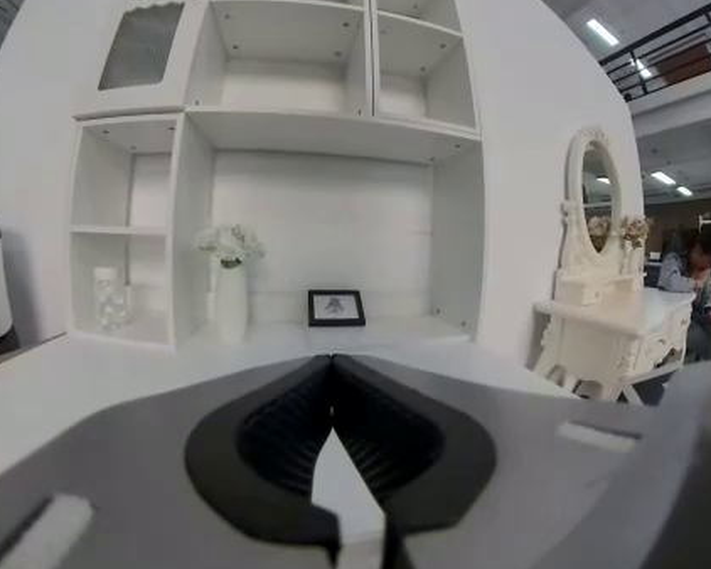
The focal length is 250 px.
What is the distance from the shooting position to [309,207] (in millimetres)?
706

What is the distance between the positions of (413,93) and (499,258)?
67.6 cm

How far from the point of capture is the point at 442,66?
58.4 cm

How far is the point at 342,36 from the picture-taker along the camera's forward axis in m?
0.487

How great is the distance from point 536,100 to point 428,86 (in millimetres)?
635

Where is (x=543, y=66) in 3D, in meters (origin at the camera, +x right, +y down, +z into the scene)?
(0.984, -1.025, 0.827)

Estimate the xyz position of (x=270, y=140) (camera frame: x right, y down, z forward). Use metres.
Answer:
(-0.219, -0.368, 0.563)

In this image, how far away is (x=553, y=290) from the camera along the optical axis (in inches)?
40.51

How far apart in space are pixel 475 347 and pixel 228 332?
1.882ft

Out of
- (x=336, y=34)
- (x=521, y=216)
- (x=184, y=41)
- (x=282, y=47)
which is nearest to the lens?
(x=184, y=41)

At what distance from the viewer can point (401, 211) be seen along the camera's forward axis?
77.4 cm

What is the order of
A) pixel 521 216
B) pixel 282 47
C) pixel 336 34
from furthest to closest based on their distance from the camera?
pixel 521 216 → pixel 282 47 → pixel 336 34

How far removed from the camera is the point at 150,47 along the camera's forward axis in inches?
11.78

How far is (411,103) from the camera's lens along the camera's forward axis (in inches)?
27.78

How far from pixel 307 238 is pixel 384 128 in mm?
373

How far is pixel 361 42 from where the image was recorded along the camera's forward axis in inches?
17.52

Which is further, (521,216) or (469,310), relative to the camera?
(521,216)

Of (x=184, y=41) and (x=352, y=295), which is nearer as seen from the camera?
(x=184, y=41)

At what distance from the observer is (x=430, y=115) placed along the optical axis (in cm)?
69.6

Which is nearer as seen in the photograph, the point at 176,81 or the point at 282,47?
the point at 176,81

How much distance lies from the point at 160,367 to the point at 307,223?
0.514m

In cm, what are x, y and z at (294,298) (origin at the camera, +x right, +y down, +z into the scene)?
(-18.0, 4.5, 74.1)

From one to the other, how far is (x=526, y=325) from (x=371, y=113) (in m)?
1.048
